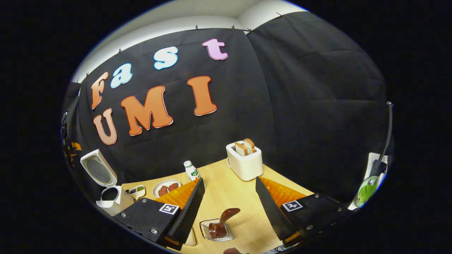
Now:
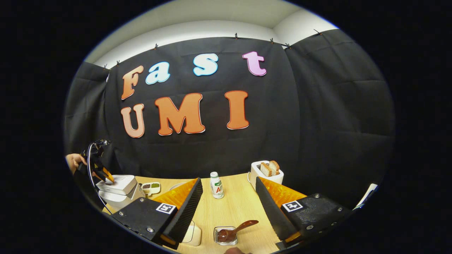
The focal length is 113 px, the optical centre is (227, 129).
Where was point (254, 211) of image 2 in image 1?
[241, 198]
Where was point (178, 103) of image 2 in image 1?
[143, 99]
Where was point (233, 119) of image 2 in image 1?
[200, 105]
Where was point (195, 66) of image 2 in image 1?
[155, 61]
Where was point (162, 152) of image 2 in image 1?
[138, 153]
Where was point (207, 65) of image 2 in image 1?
[167, 58]
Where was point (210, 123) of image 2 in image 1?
[177, 113]
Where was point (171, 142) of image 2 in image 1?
[143, 140]
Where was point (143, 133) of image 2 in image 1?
[117, 138]
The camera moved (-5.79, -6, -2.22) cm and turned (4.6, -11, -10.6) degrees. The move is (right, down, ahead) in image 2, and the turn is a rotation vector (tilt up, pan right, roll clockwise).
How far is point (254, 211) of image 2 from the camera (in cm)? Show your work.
Same point in image 1: (241, 198)
Lens distortion: too large to triangulate
Depth ≈ 37.2 cm
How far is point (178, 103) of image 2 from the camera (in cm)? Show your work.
Same point in image 1: (143, 99)
Lens distortion: too large to triangulate
Depth ≈ 71.6 cm
